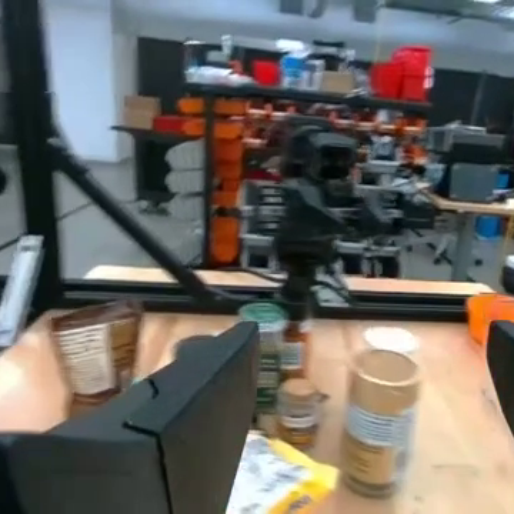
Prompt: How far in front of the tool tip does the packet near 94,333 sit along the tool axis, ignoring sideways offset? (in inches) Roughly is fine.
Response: Estimated 10 in.

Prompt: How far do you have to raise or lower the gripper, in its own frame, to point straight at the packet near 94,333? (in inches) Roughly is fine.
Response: It's 6 in down in the gripper's frame.

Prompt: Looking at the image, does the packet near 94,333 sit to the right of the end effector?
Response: no

